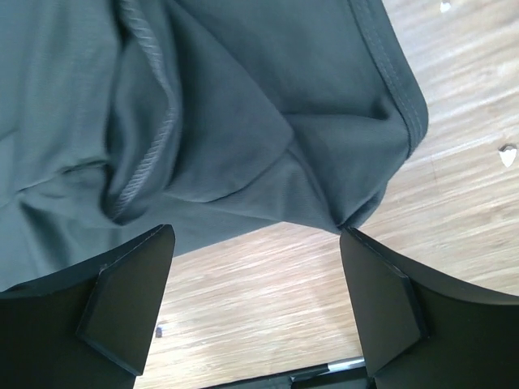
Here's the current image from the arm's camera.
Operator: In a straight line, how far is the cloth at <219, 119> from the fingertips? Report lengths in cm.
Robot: 6.1 centimeters
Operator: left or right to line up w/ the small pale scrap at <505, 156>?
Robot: right
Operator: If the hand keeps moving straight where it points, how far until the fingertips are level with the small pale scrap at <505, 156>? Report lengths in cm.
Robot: 4.7 centimeters
